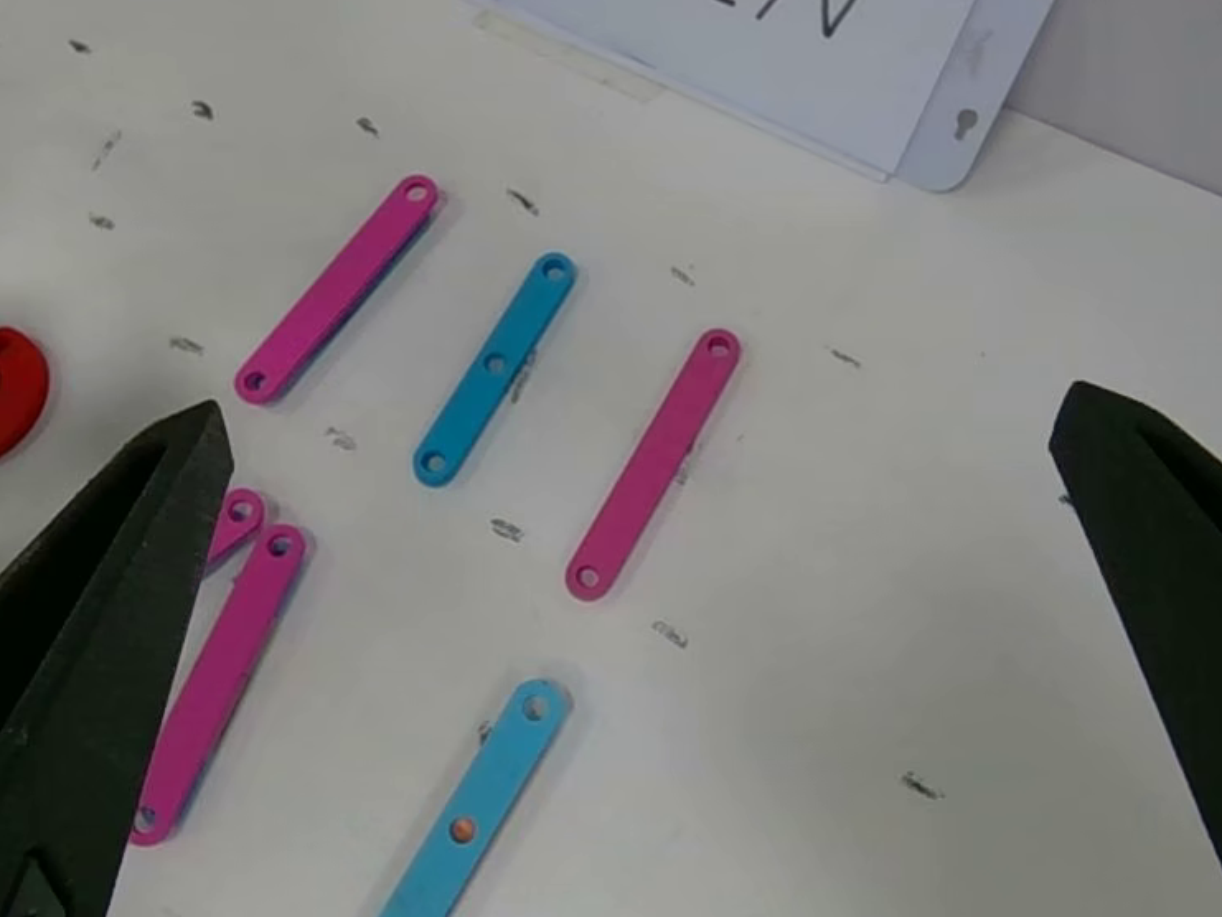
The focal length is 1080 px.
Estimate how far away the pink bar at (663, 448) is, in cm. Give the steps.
Real size ≈ 13.1 cm
Edges: (577, 598), (730, 332)
Apparent size = sqrt((730 - 577)^2 + (598 - 332)^2) = 307 px
Distance from the camera = focal length * real size / apparent size = 1080 * 13.1 / 307 = 46.1 cm
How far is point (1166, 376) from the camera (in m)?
0.435
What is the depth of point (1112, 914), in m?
0.363
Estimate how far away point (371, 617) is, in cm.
42.4
